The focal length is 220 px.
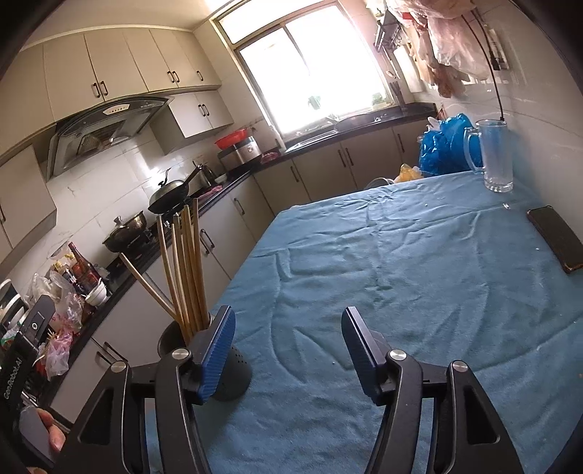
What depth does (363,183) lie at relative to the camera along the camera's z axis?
1446mm

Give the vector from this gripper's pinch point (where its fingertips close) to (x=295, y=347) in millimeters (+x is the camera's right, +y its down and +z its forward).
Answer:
(9, 88, 144)

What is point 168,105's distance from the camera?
4.113 ft

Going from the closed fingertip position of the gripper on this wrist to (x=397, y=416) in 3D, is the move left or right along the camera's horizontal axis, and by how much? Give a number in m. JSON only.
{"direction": "right", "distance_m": 0.030}

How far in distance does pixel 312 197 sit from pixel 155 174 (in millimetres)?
1263

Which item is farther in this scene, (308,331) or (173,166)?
(173,166)

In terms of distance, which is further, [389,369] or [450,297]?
[450,297]

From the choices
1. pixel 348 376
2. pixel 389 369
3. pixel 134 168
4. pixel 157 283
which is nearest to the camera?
pixel 389 369

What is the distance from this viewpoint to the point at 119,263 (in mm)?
1114

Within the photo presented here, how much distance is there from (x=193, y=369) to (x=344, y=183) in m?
1.582

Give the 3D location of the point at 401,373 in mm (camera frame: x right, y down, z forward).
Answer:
(40, 42, 62)

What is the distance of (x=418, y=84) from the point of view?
98.9 cm

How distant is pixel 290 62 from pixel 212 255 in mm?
1853

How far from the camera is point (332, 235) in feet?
1.510

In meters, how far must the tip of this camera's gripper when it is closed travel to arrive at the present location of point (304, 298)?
0.220

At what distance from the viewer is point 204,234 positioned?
1.190 metres

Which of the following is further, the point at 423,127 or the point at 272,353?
the point at 423,127

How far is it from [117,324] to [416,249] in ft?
3.294

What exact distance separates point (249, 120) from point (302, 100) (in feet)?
1.829

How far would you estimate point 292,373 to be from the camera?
0.790 ft

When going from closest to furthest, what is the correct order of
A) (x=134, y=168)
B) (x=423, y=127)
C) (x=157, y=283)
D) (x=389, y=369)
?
(x=389, y=369)
(x=157, y=283)
(x=423, y=127)
(x=134, y=168)

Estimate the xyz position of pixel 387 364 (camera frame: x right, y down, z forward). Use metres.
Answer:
(0.037, 0.042, 0.070)

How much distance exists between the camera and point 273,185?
5.541ft

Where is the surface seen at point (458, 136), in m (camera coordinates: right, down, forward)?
(0.540, -0.365, 0.480)

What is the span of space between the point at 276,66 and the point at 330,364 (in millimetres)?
2319

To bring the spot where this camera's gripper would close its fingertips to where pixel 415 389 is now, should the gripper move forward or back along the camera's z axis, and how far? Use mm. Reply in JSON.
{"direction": "back", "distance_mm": 76}

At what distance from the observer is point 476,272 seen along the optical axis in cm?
22.4
